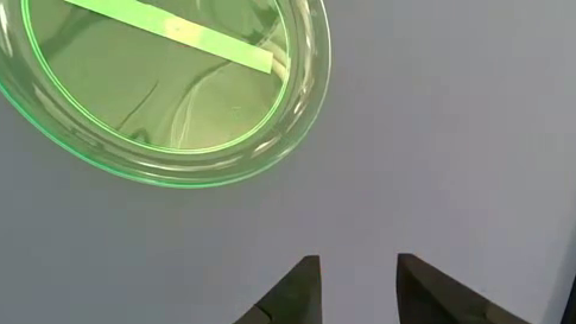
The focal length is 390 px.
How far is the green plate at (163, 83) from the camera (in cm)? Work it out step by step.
Physical size ≈ 15.0 cm
Edges: (2, 93), (324, 93)
Size in pixels = 324 - 2 = 322 px
Distance from the camera = focal length · physical size / size in pixels = 390 · 15.0 / 322 = 18.2 cm
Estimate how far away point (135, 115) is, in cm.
17.3
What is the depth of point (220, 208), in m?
0.19
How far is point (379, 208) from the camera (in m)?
0.24
